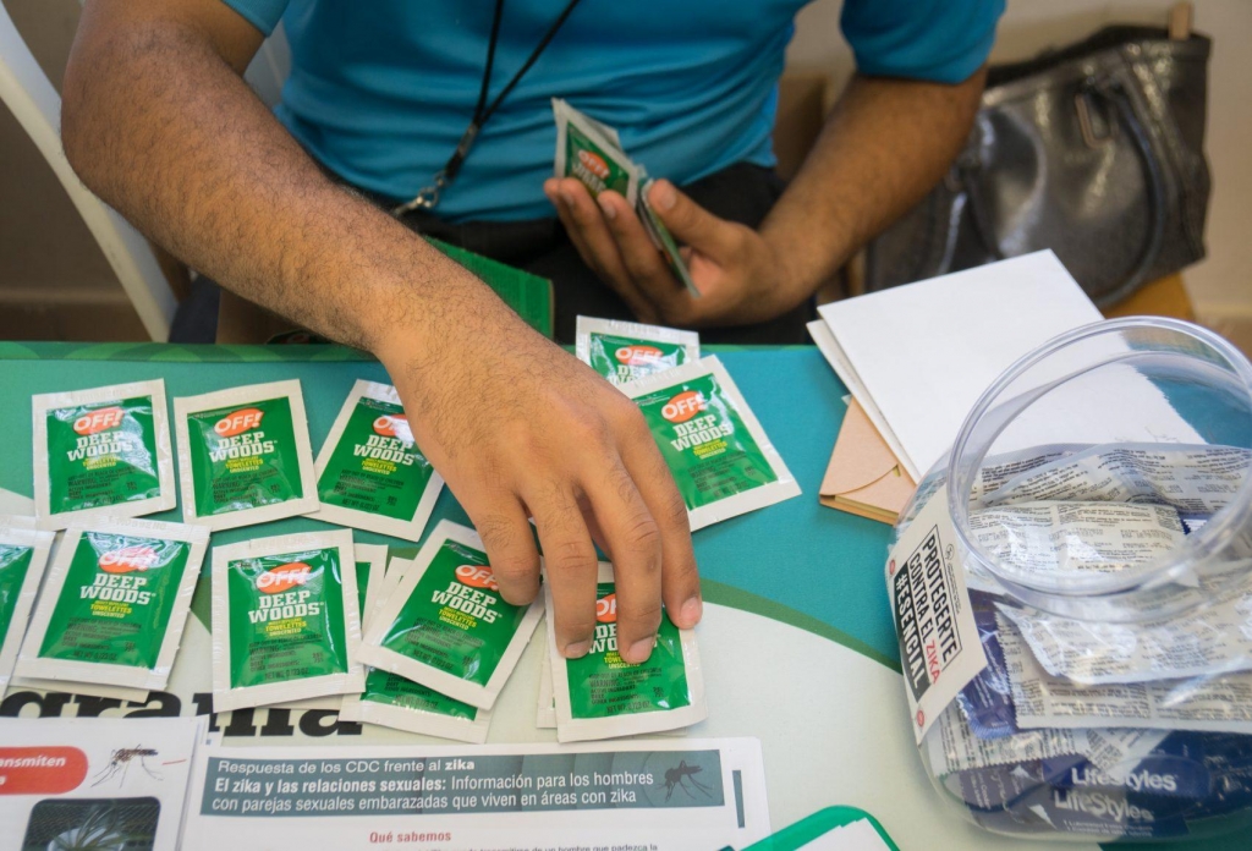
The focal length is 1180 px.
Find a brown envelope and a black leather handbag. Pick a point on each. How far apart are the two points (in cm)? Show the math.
Brown envelope: at (866, 472), depth ~ 54.0 cm
Black leather handbag: at (1074, 169), depth ~ 104.9 cm
Offset in the image plane ~ 38.0 cm
Depth offset = 104.9 - 54.0 = 50.9 cm
Straight-line distance = sqrt(offset in the image plane**2 + depth offset**2) = sqrt(38.0**2 + 50.9**2) = 63.5 cm
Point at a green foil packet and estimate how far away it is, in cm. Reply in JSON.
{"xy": [407, 692], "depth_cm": 46.9}
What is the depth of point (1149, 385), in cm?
48.7
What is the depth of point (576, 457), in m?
0.47
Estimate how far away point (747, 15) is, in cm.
65.1
